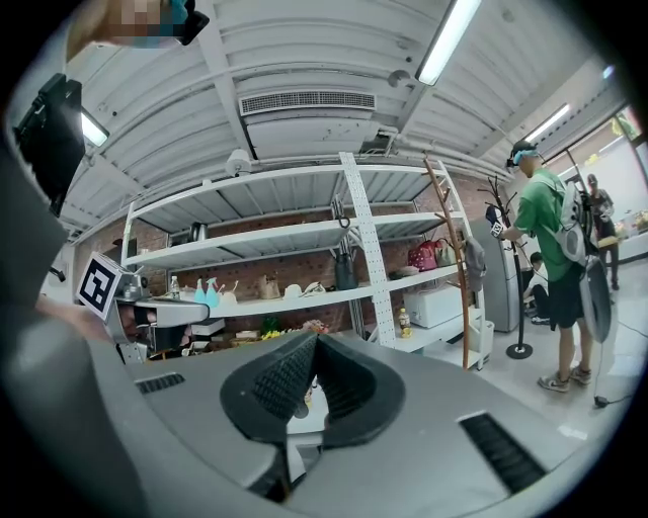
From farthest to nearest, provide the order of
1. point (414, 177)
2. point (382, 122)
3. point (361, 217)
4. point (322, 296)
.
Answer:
point (382, 122), point (414, 177), point (361, 217), point (322, 296)

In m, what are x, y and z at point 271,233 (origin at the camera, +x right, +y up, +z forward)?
(-0.278, 0.143, 0.839)

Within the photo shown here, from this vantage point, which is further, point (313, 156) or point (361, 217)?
point (313, 156)

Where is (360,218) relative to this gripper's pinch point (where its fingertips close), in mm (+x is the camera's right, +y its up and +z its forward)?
(252, 301, 800)

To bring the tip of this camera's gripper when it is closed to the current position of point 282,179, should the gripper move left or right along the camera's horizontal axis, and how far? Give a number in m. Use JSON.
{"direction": "left", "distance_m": 0.263}

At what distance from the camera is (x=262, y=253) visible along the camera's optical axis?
1.38 meters

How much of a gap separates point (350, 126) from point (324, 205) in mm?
871

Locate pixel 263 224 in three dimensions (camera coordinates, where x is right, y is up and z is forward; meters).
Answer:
(-0.587, 0.352, 1.499)

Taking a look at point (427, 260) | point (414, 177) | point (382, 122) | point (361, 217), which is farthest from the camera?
point (382, 122)

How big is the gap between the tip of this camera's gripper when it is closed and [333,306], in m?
1.41

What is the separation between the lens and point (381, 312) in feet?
2.69

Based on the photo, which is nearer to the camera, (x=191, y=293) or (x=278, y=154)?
(x=191, y=293)

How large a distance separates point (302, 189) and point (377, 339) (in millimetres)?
1271

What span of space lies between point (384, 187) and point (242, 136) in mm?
1524

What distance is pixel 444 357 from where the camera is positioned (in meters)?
1.04

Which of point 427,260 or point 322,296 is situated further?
point 427,260

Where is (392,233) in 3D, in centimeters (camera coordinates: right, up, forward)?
(68.5, 24.3, 138.5)

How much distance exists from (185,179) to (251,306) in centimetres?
191.2

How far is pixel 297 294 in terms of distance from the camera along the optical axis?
924 mm

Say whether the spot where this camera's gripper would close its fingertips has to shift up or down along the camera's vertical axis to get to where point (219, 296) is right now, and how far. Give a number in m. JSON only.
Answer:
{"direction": "down", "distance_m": 0.205}

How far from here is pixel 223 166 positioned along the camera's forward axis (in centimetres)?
145.9

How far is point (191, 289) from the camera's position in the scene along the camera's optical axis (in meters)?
1.16

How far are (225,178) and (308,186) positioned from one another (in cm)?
125.1

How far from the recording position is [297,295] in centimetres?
92.2

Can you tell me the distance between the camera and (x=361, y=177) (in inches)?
43.77

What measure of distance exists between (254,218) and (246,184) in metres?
0.51

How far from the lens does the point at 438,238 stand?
1.64 meters
